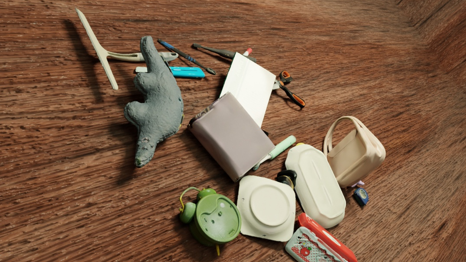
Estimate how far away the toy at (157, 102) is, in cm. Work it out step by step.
Edges: (151, 36), (138, 167)
Real size parallel to the image plane ≈ 31.3 cm
Size in pixels = sqrt((151 - 138)^2 + (167 - 36)^2) = 132 px
Focal length ≈ 400 px
Depth = focal length * real size / size in pixels = 400 * 31.3 / 132 = 94.8 cm
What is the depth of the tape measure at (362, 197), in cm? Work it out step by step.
Edges: (355, 189), (366, 204)
Real size parallel to the image plane ≈ 6.2 cm
Size in pixels = sqrt((366 - 355)^2 + (204 - 189)^2) = 19 px
Depth = focal length * real size / size in pixels = 400 * 6.2 / 19 = 130.5 cm
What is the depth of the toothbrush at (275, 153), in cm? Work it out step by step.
Edges: (252, 168), (295, 136)
Real size parallel to the image plane ≈ 15.8 cm
Size in pixels = sqrt((295 - 252)^2 + (168 - 136)^2) = 54 px
Depth = focal length * real size / size in pixels = 400 * 15.8 / 54 = 117.0 cm
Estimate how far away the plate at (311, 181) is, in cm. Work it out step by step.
Edges: (297, 144), (335, 226)
Real size parallel to the image plane ≈ 26.9 cm
Size in pixels = sqrt((335 - 297)^2 + (226 - 144)^2) = 90 px
Depth = focal length * real size / size in pixels = 400 * 26.9 / 90 = 119.6 cm
